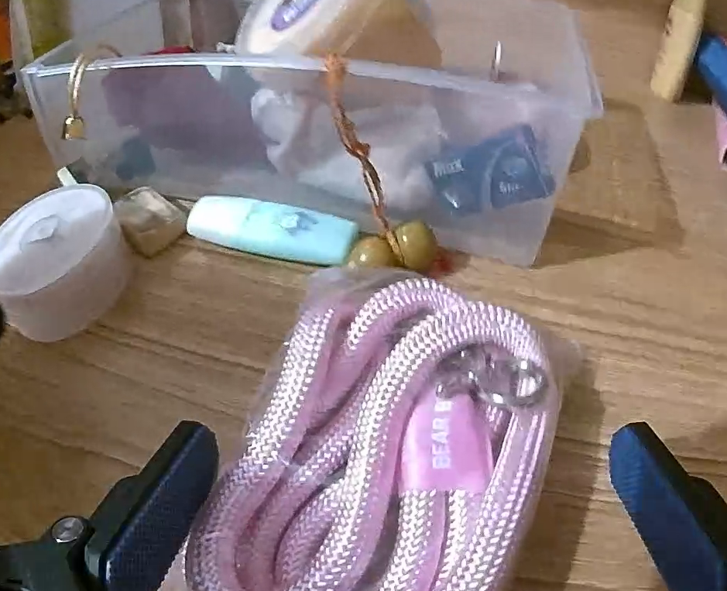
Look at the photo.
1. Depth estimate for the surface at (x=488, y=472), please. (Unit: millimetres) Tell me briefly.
103 mm, roughly.
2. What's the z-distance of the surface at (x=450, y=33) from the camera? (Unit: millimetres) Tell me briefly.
Close to 259 mm.
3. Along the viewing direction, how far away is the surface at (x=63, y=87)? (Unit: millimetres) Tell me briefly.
Roughly 176 mm.
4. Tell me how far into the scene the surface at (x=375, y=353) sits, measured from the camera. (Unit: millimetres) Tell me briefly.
Around 120 mm.
